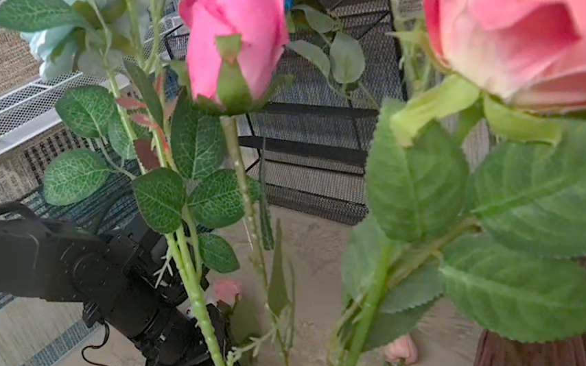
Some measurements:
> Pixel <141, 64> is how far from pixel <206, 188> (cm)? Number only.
7.2
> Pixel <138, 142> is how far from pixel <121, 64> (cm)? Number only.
3.9
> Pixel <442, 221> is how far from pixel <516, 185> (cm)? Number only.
2.6
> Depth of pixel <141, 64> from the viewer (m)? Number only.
0.237
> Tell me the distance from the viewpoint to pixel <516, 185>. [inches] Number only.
7.0
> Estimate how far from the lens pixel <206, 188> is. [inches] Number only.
9.8
